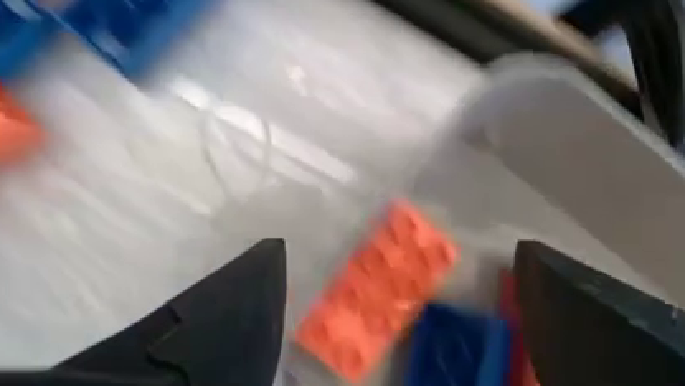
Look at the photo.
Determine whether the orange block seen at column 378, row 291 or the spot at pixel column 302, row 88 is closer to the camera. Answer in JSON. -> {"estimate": "orange block seen at column 378, row 291"}
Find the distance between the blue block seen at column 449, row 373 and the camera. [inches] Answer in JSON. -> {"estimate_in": 7.6}
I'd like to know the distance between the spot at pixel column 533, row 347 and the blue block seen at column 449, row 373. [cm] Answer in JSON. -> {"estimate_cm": 10.0}
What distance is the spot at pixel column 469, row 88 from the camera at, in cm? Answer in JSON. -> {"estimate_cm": 23.1}
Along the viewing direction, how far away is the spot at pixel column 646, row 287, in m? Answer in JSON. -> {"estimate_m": 0.230}
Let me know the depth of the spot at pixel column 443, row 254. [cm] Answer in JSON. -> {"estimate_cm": 19.4}
